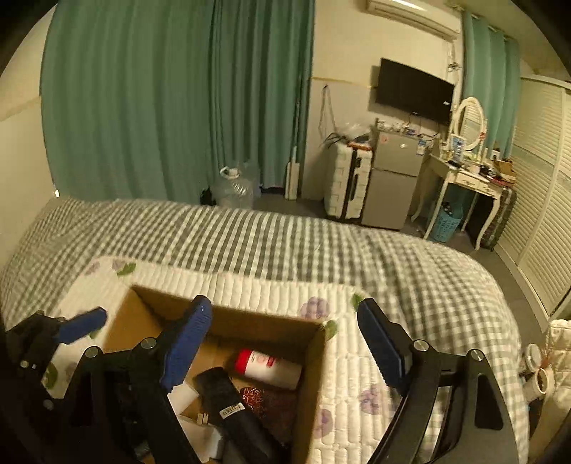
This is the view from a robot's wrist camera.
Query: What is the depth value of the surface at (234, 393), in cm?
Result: 20.3 cm
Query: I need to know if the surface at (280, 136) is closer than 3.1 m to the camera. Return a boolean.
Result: true
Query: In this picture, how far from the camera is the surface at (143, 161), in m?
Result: 1.093 m
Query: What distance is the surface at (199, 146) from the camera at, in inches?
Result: 69.2 in
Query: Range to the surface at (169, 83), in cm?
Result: 109.2 cm
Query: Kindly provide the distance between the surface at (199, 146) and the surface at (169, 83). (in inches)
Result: 28.1 in
